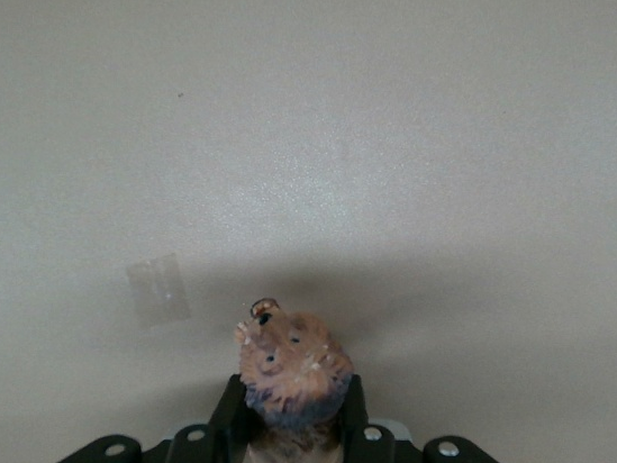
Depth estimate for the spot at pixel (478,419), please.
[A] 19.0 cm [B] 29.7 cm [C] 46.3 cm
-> A
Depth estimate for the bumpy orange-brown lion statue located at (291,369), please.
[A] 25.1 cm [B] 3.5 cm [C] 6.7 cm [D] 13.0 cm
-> D
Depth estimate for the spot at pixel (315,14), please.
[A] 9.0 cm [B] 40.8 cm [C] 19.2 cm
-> C
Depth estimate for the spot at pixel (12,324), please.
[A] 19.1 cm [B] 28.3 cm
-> A
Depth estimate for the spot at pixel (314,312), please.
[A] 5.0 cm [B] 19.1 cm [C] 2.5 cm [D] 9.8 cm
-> B
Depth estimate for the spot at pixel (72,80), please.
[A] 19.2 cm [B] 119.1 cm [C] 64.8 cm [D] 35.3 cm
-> A
